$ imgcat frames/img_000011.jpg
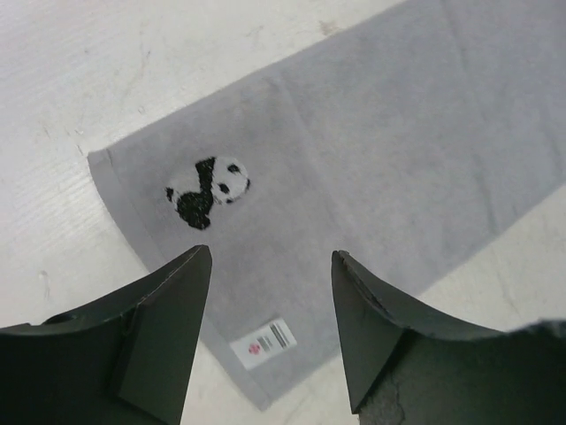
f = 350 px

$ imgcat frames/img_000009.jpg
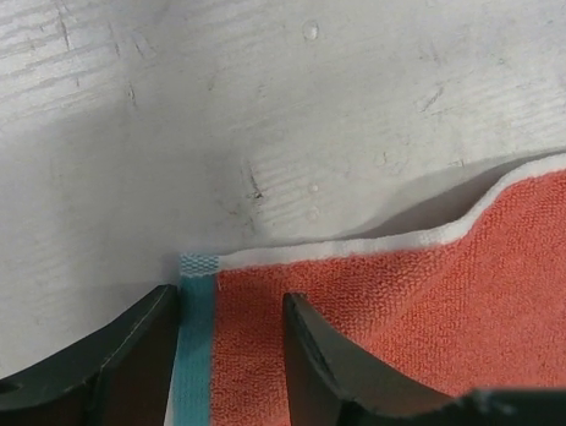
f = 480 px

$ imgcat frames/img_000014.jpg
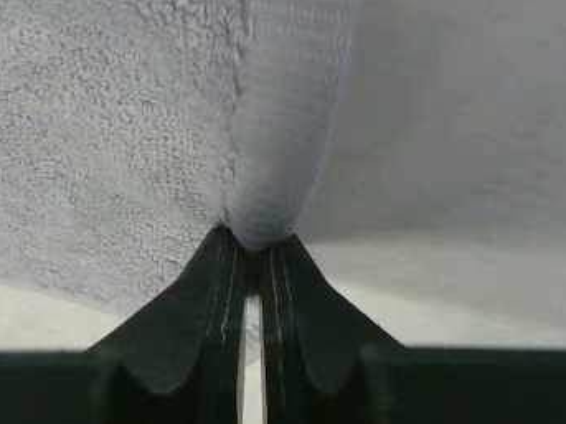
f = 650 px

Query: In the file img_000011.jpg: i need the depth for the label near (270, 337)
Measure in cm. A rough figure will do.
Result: Roughly 30 cm from the viewpoint.
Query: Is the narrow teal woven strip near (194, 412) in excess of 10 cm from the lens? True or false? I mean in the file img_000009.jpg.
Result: true
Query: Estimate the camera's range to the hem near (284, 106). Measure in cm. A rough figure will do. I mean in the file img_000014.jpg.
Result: I'd say 11 cm.
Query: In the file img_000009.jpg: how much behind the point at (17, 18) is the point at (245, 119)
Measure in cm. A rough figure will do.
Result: The point at (245, 119) is farther by 2 cm.
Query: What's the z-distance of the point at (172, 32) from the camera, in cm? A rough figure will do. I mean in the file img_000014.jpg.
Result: I'd estimate 10 cm.
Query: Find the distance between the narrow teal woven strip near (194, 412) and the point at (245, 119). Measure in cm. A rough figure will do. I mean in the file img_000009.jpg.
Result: About 10 cm apart.
